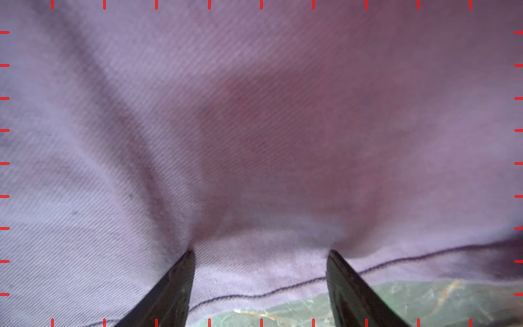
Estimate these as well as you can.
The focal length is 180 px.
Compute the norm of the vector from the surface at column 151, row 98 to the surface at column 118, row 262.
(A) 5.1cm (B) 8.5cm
(B)
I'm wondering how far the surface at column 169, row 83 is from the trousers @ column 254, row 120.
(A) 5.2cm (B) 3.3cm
(B)
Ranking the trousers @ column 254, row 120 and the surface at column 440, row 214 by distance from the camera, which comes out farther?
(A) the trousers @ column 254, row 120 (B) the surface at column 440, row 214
(B)
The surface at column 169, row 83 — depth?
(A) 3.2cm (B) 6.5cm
(B)
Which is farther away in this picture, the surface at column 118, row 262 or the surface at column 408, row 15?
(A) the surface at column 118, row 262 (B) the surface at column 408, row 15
(A)
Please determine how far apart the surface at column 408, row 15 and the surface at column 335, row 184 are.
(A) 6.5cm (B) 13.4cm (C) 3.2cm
(A)
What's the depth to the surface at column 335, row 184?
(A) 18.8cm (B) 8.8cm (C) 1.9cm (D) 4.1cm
(B)
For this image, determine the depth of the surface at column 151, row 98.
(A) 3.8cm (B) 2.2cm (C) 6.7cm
(C)
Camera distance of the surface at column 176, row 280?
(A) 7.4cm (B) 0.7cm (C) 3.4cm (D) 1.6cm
(A)
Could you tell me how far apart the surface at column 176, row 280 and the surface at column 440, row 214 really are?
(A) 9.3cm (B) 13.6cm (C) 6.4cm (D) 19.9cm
(B)
